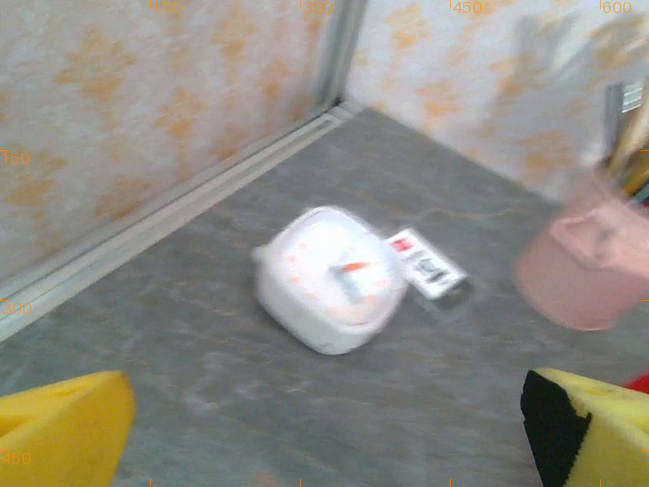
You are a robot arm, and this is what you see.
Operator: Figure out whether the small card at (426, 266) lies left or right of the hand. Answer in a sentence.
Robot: The lateral correction needed for the small card at (426, 266) is to the right.
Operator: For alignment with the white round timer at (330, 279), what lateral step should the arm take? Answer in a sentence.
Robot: The left-right offset of the white round timer at (330, 279) with respect to the end effector is 0.3 cm to the right.
